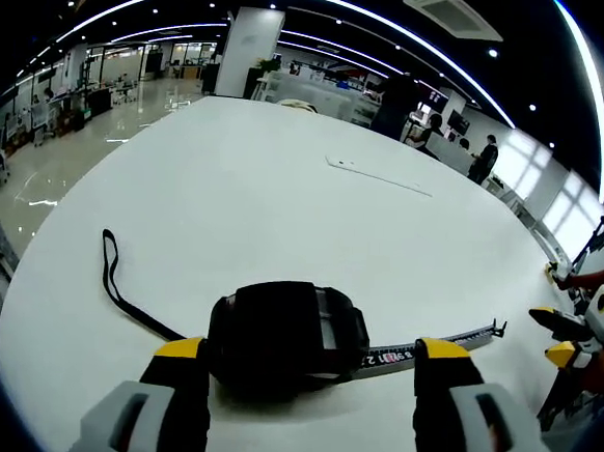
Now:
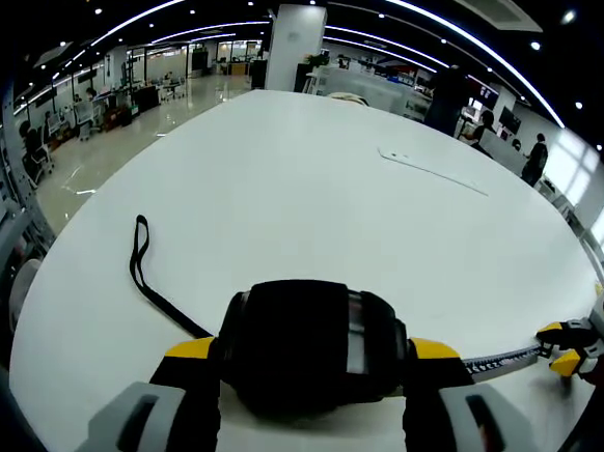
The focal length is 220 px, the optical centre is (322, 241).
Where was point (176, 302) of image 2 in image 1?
[152, 312]
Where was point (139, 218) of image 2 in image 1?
[105, 232]
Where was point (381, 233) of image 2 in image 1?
[333, 236]
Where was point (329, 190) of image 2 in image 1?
[283, 198]
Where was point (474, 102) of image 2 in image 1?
[423, 106]
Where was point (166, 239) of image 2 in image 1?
[134, 252]
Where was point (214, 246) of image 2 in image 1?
[181, 255]
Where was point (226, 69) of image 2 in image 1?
[179, 73]
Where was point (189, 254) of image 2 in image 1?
[158, 264]
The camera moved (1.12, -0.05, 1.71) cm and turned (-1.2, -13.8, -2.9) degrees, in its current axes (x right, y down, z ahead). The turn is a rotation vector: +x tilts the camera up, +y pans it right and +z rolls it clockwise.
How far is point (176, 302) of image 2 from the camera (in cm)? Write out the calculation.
Match in image 1: (152, 312)
Lens distortion: too large to triangulate
Estimated depth ≈ 13.2 cm
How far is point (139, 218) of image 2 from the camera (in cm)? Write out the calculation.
Match in image 1: (105, 232)
Lens distortion: too large to triangulate
Estimated depth ≈ 16.5 cm
